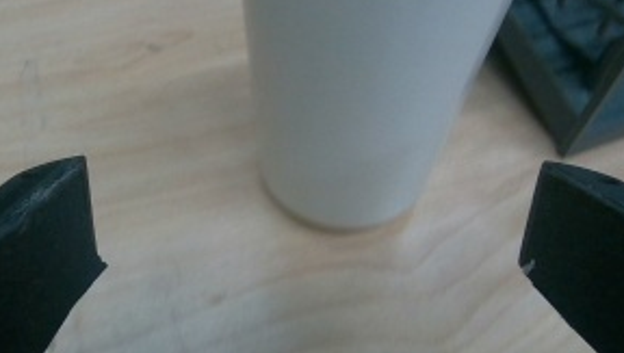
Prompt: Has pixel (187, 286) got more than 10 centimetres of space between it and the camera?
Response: yes

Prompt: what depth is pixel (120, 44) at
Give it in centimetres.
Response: 23.6 centimetres

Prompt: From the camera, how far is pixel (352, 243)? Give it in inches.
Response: 6.7 inches

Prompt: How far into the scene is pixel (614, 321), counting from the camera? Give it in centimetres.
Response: 7.9 centimetres

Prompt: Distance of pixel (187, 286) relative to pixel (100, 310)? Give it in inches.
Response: 1.1 inches

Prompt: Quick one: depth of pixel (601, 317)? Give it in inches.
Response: 3.2 inches

